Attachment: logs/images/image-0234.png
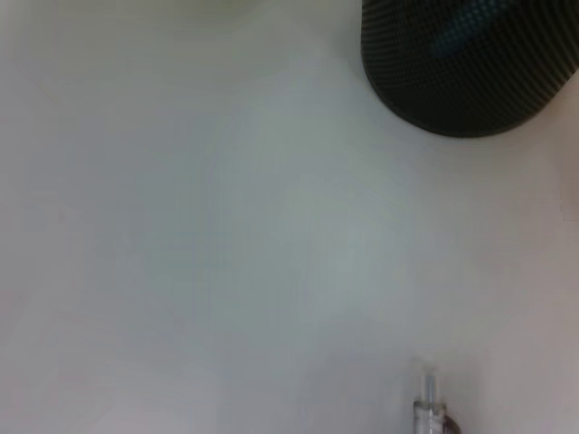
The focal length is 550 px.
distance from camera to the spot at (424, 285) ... 196 mm
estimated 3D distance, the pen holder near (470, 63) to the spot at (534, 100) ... 39 mm
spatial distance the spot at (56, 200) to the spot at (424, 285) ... 145 mm
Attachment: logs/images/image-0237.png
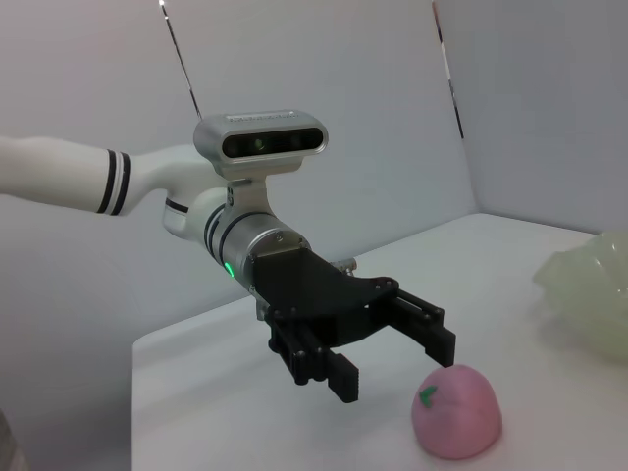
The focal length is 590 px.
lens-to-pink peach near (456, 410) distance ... 422 mm
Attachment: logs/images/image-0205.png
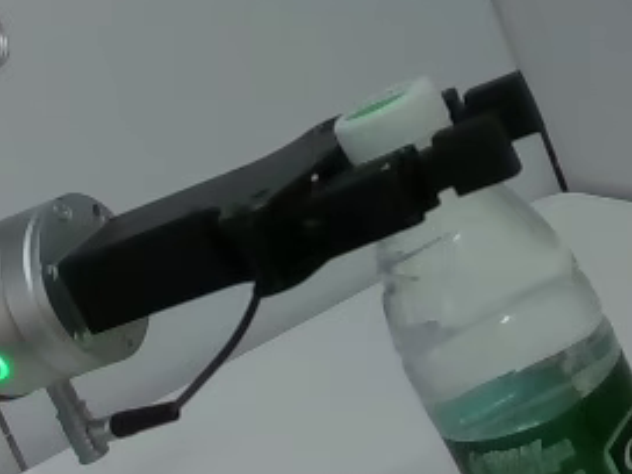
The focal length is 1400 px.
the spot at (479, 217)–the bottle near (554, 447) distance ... 73 mm
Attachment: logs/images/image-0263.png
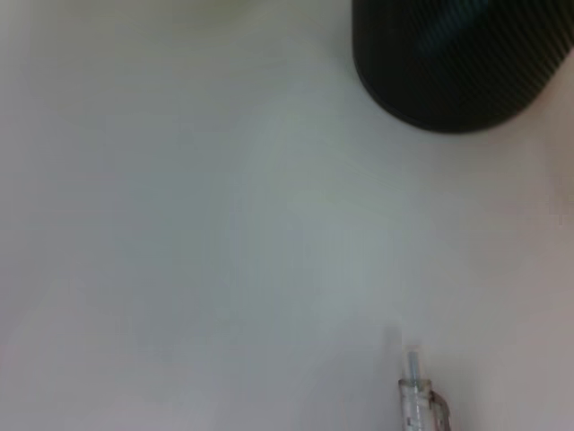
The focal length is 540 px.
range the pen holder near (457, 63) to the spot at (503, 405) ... 115 mm
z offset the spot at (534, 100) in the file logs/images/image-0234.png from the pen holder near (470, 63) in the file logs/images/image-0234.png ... 26 mm
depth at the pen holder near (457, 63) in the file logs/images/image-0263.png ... 172 mm
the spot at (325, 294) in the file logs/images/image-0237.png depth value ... 394 mm
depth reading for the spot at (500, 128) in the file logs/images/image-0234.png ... 200 mm
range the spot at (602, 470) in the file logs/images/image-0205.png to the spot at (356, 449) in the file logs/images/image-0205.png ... 283 mm
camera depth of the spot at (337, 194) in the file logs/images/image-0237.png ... 961 mm
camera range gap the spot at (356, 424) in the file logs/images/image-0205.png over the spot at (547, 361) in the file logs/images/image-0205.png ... 311 mm
